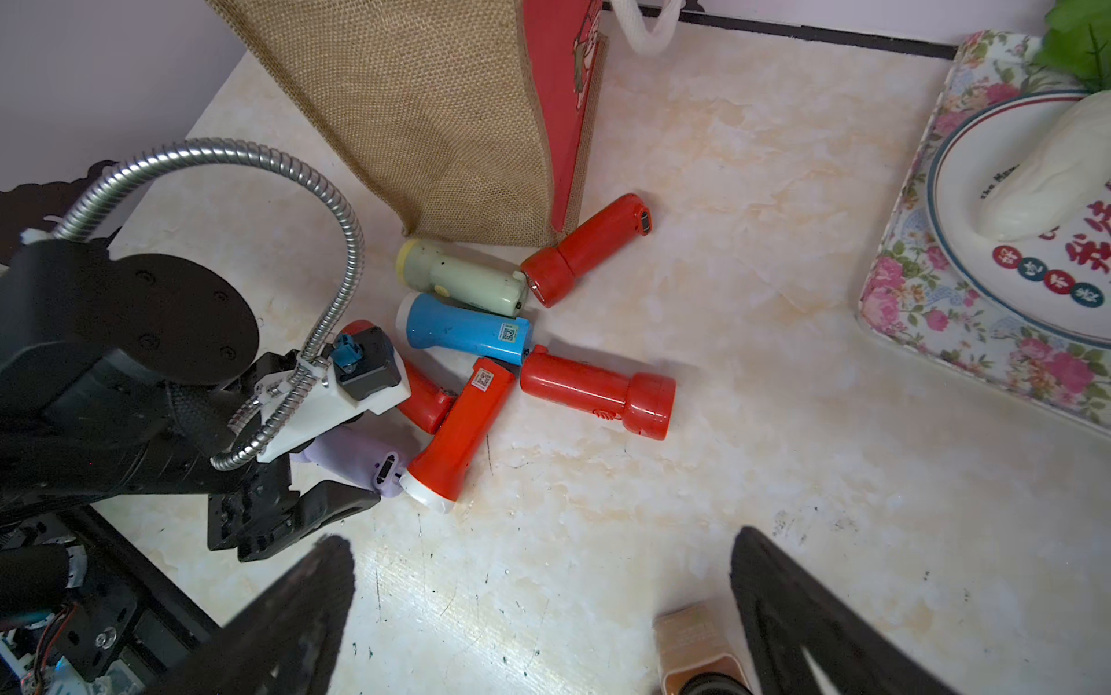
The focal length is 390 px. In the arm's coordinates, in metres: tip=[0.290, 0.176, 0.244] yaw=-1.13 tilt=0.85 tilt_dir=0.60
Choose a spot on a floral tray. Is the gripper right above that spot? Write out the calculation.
Floral tray: at (901, 288)
Going straight down, the gripper lands at: (597, 516)
Offset right in the image ≈ 0.250 m
Offset up in the image ≈ 0.158 m
Image right, in the arm's axes = (cos(yaw), sin(yaw)) = (cos(-1.13), sin(-1.13)) = (0.427, -0.904)
Image up, in the arm's axes = (-sin(yaw), cos(yaw)) = (0.904, 0.427)
Move = offset right * image right + offset up * image up = 0.250 * (0.427, -0.904) + 0.158 * (0.904, 0.427) = (0.250, -0.159) m
Target = tip + move = (0.290, 0.176) + (0.250, -0.159) = (0.540, 0.017) m
Distance to move = sqrt(0.250^2 + (-0.159)^2) = 0.296 m
Lined up (within 0.02 m)? 0.296 >= 0.02, so no
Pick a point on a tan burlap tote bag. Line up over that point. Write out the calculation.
Tan burlap tote bag: at (433, 121)
Going straight down, the gripper lands at: (597, 516)
Offset right in the image ≈ -0.094 m
Offset up in the image ≈ 0.240 m
Image right, in the arm's axes = (cos(yaw), sin(yaw)) = (cos(-1.13), sin(-1.13)) = (0.427, -0.904)
Image up, in the arm's axes = (-sin(yaw), cos(yaw)) = (0.904, 0.427)
Move = offset right * image right + offset up * image up = -0.094 * (0.427, -0.904) + 0.240 * (0.904, 0.427) = (0.177, 0.187) m
Target = tip + move = (0.290, 0.176) + (0.177, 0.187) = (0.467, 0.363) m
Distance to move = sqrt(0.177^2 + 0.187^2) = 0.257 m
Lined up before moving (within 0.02 m)? 0.257 >= 0.02, so no
